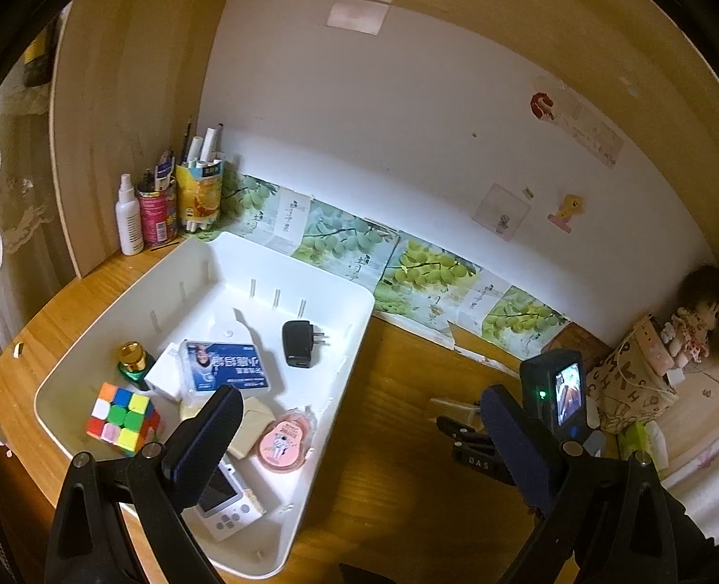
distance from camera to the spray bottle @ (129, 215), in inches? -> Approximately 12.9 inches.
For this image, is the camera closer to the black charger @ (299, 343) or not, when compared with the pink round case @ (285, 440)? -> No.
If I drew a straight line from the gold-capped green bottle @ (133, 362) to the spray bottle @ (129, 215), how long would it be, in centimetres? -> Approximately 24.8 centimetres.
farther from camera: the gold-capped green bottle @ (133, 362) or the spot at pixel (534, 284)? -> The spot at pixel (534, 284).
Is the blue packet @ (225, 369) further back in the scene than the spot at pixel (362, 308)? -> No.
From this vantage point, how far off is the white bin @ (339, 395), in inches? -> Approximately 9.2 inches.
